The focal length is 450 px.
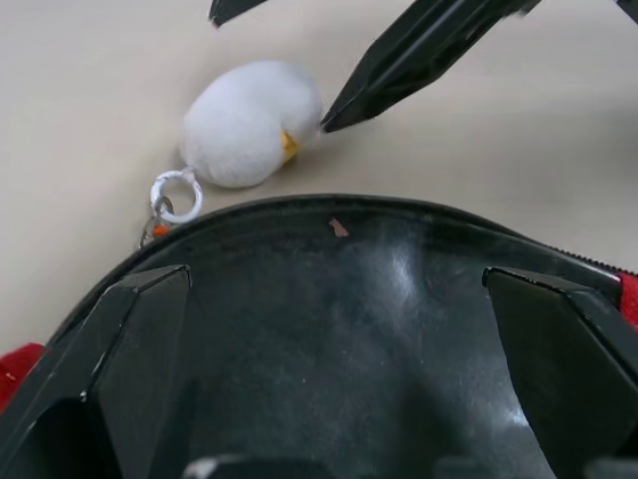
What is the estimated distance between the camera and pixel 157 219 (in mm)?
188

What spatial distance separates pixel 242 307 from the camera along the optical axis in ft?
0.463

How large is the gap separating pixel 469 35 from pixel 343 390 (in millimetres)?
119

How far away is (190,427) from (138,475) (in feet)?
0.153

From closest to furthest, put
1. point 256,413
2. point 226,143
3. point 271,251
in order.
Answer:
point 256,413, point 271,251, point 226,143

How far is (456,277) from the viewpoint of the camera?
0.148 meters

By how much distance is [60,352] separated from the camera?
0.208 feet

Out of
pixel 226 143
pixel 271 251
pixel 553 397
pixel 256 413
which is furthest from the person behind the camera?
pixel 226 143

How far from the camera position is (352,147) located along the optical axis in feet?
0.731

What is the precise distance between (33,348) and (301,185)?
12.0cm

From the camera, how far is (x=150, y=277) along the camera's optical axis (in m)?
0.086

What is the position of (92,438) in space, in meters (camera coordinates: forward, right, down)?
(0.059, -0.030, 0.027)

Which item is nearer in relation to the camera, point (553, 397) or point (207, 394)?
point (553, 397)

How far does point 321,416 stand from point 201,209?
109mm

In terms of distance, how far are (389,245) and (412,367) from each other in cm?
4.0

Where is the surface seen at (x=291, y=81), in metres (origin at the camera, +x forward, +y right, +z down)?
(0.197, -0.012, -0.069)

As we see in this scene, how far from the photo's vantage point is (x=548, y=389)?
8.0 centimetres

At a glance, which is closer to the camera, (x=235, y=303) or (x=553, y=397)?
(x=553, y=397)

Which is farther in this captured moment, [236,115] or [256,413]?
[236,115]

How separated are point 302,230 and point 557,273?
3.10 inches

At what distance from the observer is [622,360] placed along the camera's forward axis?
0.212 ft

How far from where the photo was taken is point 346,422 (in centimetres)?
12.6

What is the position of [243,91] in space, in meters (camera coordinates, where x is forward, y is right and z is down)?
(0.193, -0.032, -0.063)
